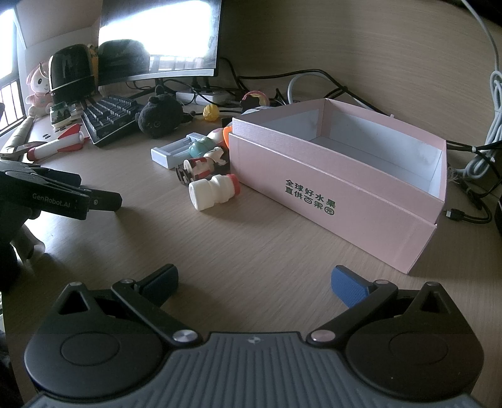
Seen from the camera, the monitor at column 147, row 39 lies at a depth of 44.1 centimetres.
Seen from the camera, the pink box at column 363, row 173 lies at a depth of 14.6 centimetres.
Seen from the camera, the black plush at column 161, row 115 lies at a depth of 33.3 centimetres.
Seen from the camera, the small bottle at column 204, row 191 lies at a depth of 20.2 centimetres.
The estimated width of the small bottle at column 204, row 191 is 2.3 centimetres.
